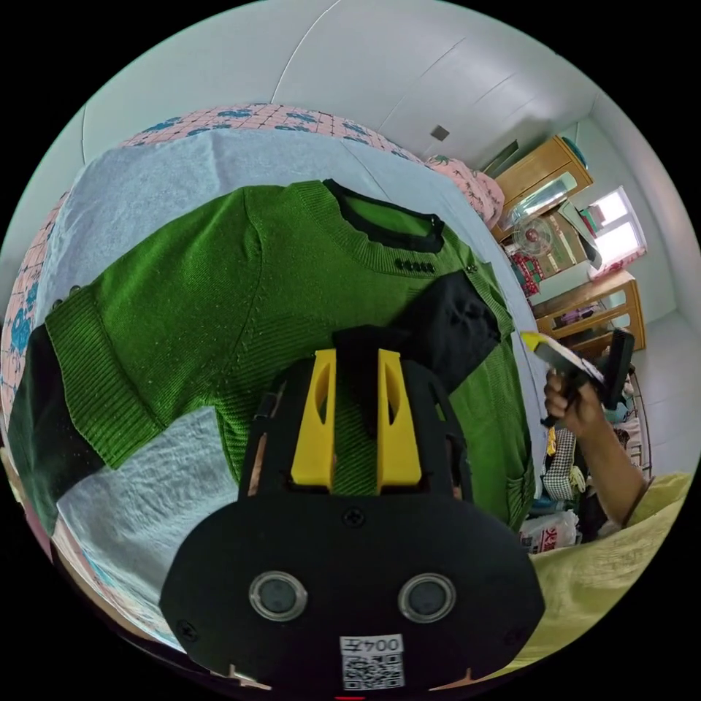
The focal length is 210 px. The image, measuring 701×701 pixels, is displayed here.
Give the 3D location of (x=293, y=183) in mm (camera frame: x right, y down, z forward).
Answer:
(-70, -204, 189)

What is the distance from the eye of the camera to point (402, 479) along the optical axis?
0.196 feet

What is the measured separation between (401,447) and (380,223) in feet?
0.914

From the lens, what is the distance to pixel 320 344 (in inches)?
6.38

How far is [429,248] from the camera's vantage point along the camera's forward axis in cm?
27.9

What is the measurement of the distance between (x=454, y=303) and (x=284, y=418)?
261mm

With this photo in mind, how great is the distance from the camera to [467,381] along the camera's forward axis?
0.792 ft

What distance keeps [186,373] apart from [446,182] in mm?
818

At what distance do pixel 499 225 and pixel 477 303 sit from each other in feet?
8.331

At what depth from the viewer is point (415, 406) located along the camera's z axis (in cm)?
8.5

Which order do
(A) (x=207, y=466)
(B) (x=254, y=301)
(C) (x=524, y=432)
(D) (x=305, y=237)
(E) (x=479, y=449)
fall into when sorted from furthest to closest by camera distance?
(C) (x=524, y=432) > (E) (x=479, y=449) > (D) (x=305, y=237) > (B) (x=254, y=301) > (A) (x=207, y=466)

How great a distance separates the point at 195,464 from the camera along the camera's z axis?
102mm

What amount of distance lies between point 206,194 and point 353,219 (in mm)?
173

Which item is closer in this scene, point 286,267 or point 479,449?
point 286,267

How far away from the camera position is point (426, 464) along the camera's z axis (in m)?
0.063

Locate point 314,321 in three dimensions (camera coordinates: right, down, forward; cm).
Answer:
(-3.1, -2.8, 16.4)

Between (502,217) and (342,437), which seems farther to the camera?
(502,217)

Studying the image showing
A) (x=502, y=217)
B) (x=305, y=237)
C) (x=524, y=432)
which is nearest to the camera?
(x=305, y=237)

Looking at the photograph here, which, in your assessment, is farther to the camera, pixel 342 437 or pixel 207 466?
pixel 342 437

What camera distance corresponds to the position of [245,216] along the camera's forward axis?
0.498ft

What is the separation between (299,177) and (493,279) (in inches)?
16.44

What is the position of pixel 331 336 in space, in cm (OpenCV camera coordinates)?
(-1.7, -1.6, 17.1)

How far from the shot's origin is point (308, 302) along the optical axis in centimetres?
16.6
